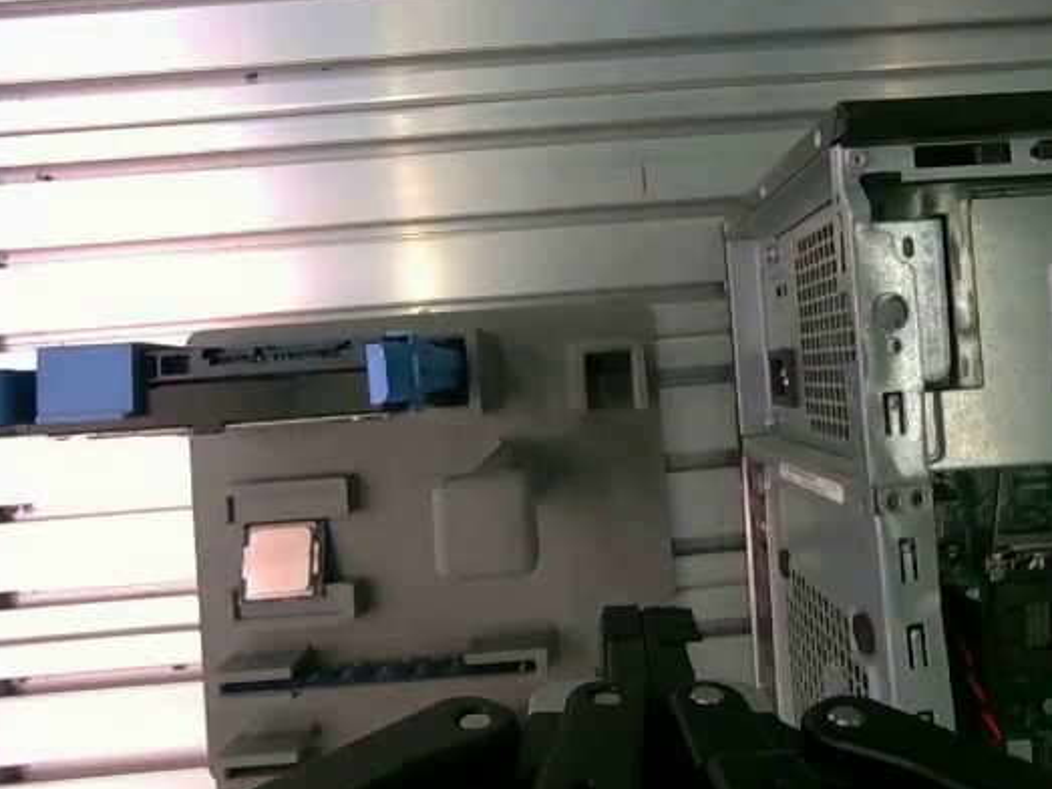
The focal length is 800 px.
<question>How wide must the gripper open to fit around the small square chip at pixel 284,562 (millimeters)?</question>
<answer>35 millimeters</answer>
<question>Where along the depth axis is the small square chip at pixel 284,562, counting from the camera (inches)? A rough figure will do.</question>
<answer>14 inches from the camera.</answer>
